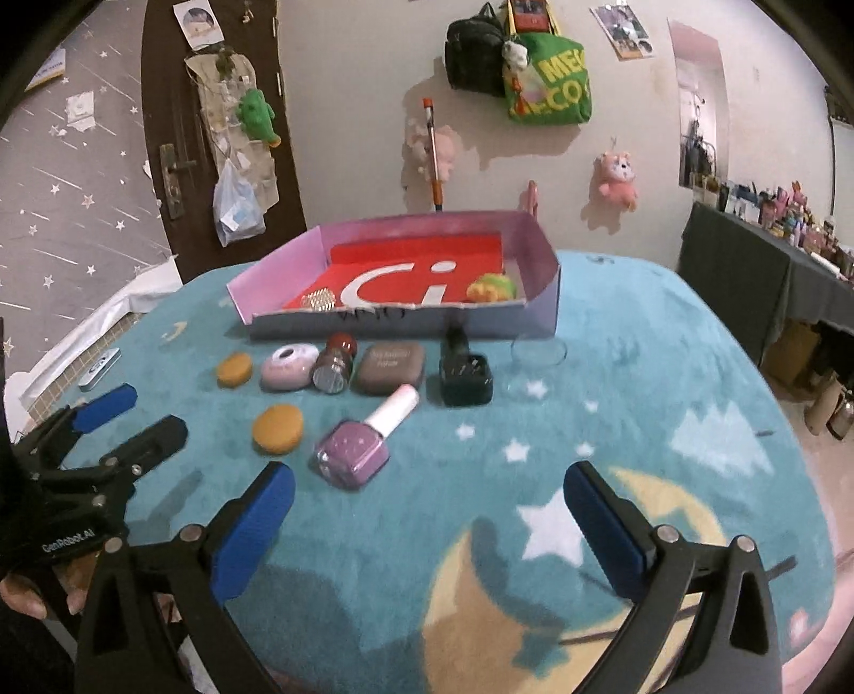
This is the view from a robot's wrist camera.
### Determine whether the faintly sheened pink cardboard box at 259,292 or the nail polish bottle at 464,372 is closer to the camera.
The nail polish bottle.

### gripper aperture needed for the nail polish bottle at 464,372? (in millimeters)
34mm.

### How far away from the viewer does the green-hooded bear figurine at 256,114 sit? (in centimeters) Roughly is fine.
78cm.

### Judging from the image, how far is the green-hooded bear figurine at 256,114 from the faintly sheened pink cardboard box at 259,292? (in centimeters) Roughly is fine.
104cm.

